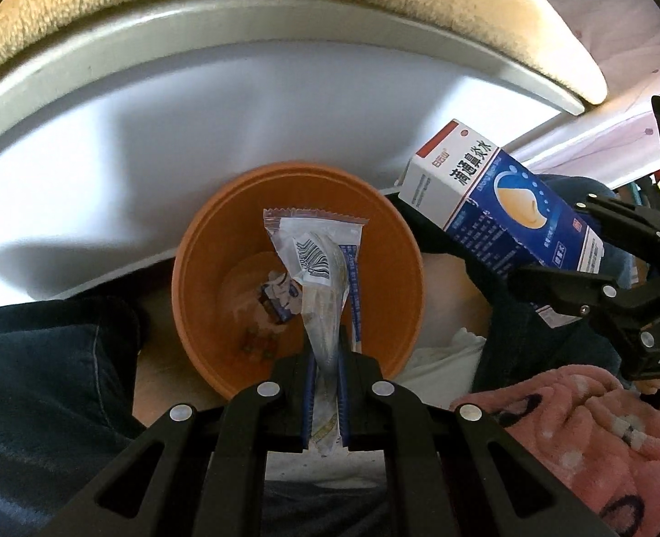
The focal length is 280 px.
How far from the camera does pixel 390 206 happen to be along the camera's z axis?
0.280m

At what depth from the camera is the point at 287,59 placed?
4.76 inches

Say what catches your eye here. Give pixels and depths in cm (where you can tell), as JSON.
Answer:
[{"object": "box", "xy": [503, 209], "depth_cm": 10.6}, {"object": "pink fleece sleeve", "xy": [590, 433]}, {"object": "clear plastic wrapper", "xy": [321, 268]}, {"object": "orange bin", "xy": [398, 264], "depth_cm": 30.7}, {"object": "grey bed frame panel", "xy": [188, 122], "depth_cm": 14.2}]

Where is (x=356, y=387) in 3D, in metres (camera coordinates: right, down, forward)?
(0.008, 0.037, 0.081)

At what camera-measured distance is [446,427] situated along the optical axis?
6.6cm

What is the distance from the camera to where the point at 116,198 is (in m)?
0.174

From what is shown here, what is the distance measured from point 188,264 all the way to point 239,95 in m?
0.138

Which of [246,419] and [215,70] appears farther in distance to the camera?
[215,70]

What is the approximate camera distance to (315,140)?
23.4 cm

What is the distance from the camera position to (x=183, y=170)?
0.627 feet

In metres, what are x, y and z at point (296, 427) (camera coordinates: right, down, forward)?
(-0.009, 0.043, 0.068)

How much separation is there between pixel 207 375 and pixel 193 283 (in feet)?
0.269

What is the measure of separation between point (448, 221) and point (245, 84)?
0.134 metres

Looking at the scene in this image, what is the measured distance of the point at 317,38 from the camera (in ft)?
0.309

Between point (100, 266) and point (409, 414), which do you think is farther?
point (100, 266)

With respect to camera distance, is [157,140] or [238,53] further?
[157,140]

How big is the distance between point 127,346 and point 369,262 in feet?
1.030

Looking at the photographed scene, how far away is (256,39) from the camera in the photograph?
3.29 inches
